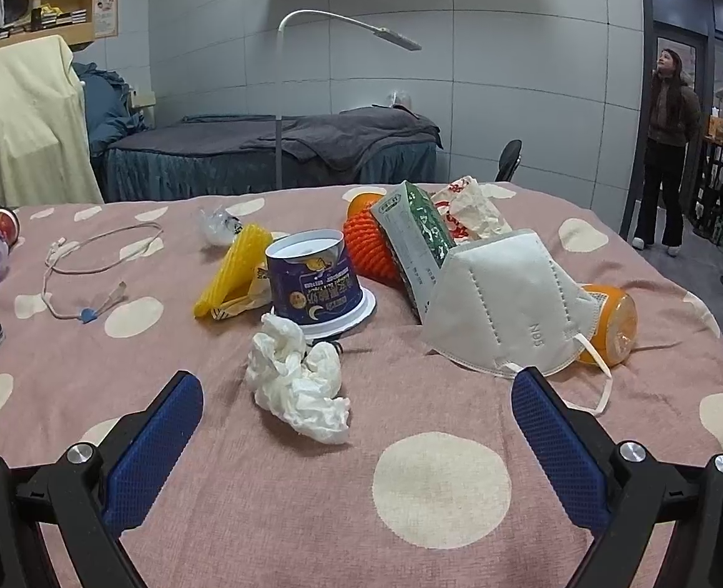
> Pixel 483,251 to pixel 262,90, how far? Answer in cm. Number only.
197.2
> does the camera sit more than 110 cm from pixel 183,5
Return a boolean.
True
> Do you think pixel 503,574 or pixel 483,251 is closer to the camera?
pixel 503,574
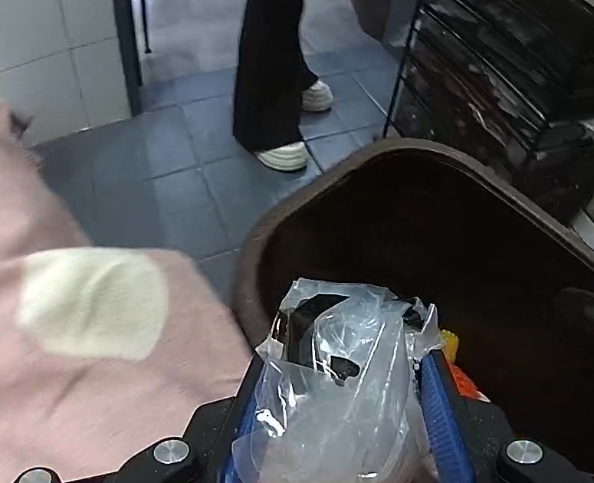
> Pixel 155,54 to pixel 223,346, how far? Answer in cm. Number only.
191.9
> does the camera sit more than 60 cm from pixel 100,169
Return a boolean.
True
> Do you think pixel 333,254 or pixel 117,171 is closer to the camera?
pixel 333,254
